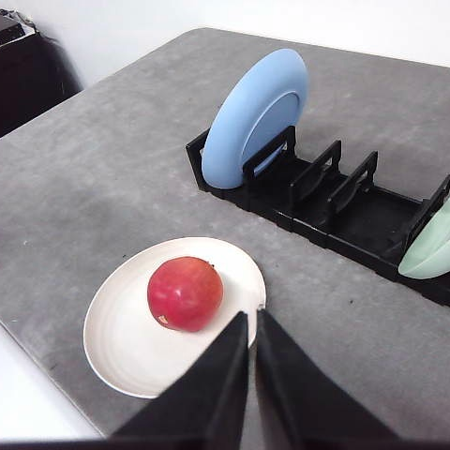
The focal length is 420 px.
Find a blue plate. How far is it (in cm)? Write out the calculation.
Position in the image: (264, 103)
Edge pixels: (202, 174), (303, 62)
Size in pixels = √((303 - 202)² + (174 - 62)²) = 151 px
Physical size ≈ 18.4 cm
Distance = focal length · physical size / size in pixels = 420 · 18.4 / 151 = 51.2 cm
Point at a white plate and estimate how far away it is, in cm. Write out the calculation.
Position in the image: (140, 356)
Edge pixels: (87, 357), (256, 265)
Size in pixels = √((256 - 87)² + (357 - 265)²) = 192 px
Physical size ≈ 20.4 cm
Distance = focal length · physical size / size in pixels = 420 · 20.4 / 192 = 44.6 cm
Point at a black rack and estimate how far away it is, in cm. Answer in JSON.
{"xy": [367, 222], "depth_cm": 52.8}
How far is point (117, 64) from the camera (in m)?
1.483
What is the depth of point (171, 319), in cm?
42.3
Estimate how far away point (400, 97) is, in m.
0.728
